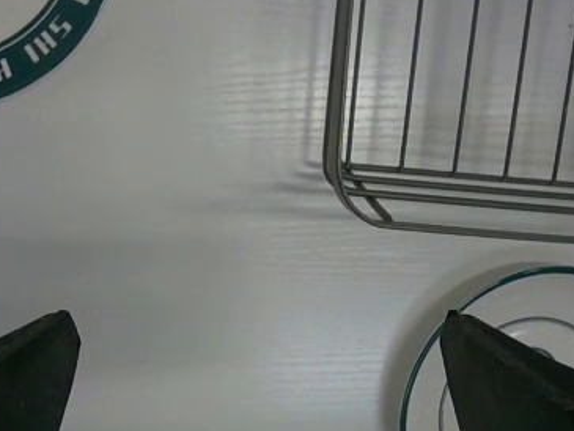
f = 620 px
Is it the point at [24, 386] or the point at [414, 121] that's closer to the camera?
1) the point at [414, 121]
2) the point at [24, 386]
2) the point at [24, 386]
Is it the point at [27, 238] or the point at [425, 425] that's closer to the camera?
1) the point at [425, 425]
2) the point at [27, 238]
2) the point at [27, 238]
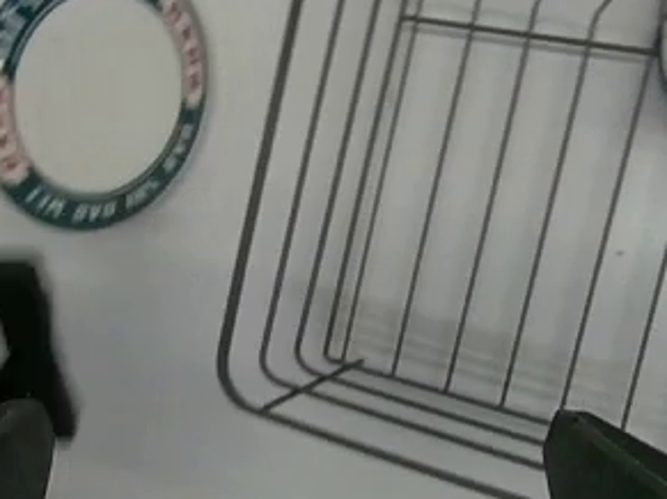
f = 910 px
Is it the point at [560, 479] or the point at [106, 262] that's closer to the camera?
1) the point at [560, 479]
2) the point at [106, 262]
1) the point at [560, 479]
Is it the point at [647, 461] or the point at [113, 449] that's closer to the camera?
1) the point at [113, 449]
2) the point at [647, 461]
2) the point at [647, 461]
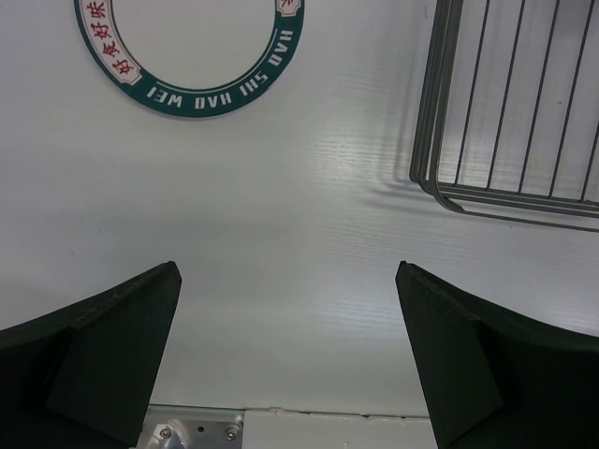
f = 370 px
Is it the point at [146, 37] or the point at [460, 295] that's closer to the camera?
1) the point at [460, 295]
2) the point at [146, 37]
1) the point at [460, 295]
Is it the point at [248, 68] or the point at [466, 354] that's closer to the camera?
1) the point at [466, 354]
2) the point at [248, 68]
1) the point at [466, 354]
